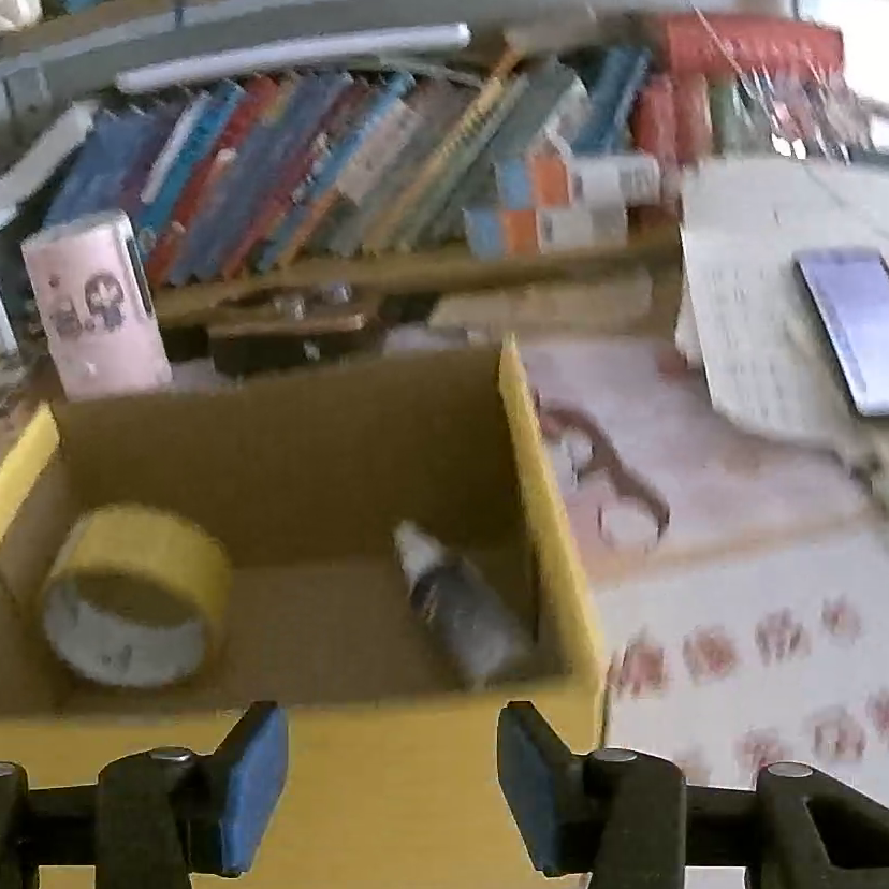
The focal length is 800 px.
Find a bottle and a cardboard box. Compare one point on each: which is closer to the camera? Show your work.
Bottle: pixel (478, 631), depth ≈ 33.8 cm
Cardboard box: pixel (305, 471), depth ≈ 40.2 cm
Depths: 33.8 < 40.2
Answer: bottle
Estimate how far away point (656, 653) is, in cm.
35.3
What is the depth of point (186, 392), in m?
0.377
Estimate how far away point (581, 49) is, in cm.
66.4
